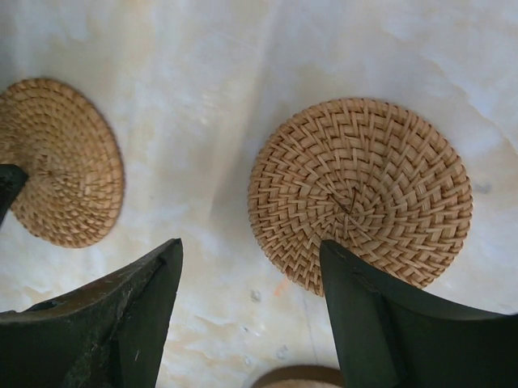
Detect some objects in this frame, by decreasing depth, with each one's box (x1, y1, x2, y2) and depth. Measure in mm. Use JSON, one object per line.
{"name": "brown round object", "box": [0, 78, 124, 247], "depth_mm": 196}
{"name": "round woven rattan coaster", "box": [248, 99, 473, 296], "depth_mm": 138}

